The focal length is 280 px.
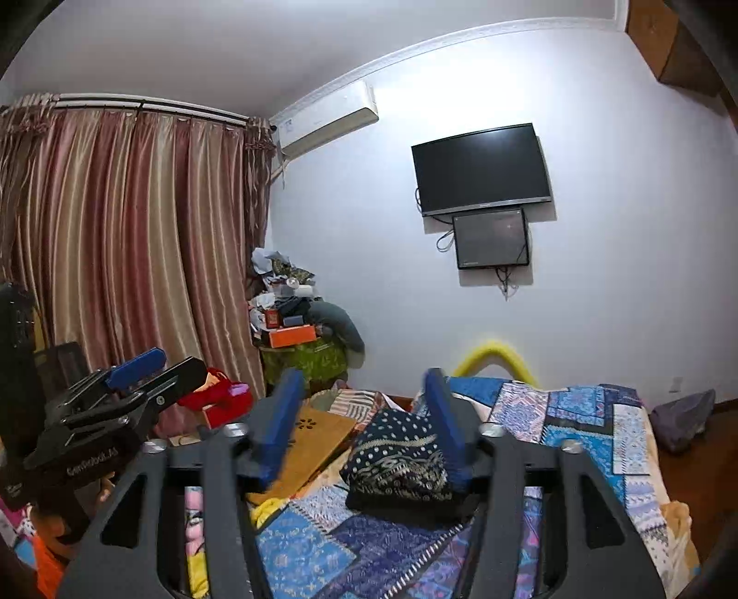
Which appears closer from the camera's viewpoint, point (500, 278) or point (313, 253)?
point (500, 278)

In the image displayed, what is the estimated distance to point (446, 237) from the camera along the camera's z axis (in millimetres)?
1489

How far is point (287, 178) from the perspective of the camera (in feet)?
6.897

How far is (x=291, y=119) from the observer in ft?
5.922

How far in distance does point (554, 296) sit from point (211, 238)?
208.8 cm

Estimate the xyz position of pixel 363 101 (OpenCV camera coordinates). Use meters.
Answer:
(0.021, -1.274, 1.461)

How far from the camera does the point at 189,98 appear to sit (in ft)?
4.599

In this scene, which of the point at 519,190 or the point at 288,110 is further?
the point at 288,110

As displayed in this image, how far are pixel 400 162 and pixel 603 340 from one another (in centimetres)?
152.8

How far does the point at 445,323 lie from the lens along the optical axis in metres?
1.571

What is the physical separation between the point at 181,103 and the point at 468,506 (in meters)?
2.583

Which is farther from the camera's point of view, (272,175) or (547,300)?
(272,175)

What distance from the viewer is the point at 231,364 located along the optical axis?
5.647ft

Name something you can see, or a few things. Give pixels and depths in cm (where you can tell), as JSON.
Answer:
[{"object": "curtains", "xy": [115, 240]}, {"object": "wooden board", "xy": [313, 438], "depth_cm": 86.4}]

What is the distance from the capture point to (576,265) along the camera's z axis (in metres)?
1.111

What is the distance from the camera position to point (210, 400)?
105.2 cm

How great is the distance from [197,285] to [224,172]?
89.8 centimetres

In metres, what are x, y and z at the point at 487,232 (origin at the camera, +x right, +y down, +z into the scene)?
(0.628, -0.357, 1.288)
